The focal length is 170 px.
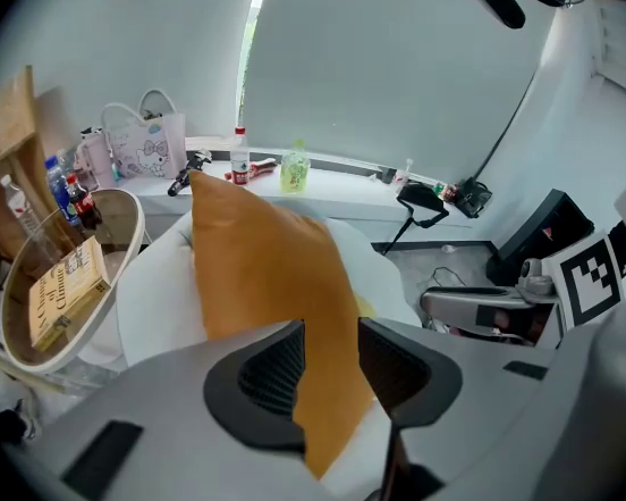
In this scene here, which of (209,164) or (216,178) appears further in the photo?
(209,164)

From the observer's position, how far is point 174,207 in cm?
54.9

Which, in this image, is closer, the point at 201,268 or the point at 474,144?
the point at 201,268

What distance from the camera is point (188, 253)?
279 millimetres

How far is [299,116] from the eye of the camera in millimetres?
573

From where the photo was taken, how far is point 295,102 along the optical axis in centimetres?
52.8

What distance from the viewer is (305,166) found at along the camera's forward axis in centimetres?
58.3

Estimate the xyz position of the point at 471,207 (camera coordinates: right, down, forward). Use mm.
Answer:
(1190, -310, 954)

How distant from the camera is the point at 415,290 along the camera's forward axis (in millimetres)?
959

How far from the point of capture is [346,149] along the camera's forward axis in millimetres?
723

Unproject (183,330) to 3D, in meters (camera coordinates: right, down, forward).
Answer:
(-0.205, 0.127, 0.227)

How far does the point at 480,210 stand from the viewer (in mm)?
961

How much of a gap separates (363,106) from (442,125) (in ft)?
1.73

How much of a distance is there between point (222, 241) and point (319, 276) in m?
0.18

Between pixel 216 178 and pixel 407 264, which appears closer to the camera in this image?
pixel 216 178

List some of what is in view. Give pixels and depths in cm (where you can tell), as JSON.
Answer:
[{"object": "cushion", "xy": [265, 282], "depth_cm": 23.0}, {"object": "window ledge", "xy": [338, 177]}]

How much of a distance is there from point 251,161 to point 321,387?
835 millimetres

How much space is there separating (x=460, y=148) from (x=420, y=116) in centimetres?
47.4
